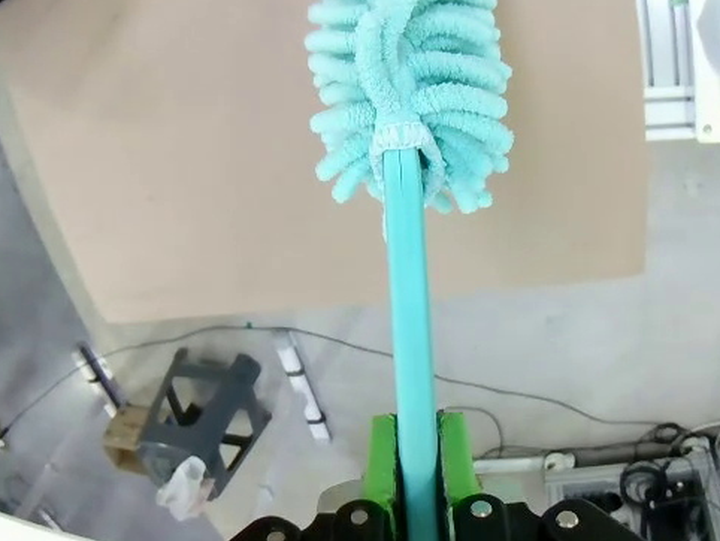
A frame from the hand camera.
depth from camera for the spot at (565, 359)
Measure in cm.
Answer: 154
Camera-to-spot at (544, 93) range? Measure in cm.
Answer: 39
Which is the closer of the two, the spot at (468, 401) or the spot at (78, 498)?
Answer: spot at (468, 401)
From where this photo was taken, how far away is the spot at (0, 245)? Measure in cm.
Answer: 181
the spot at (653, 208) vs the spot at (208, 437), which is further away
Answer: spot at (208, 437)
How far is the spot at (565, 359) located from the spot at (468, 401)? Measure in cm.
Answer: 35
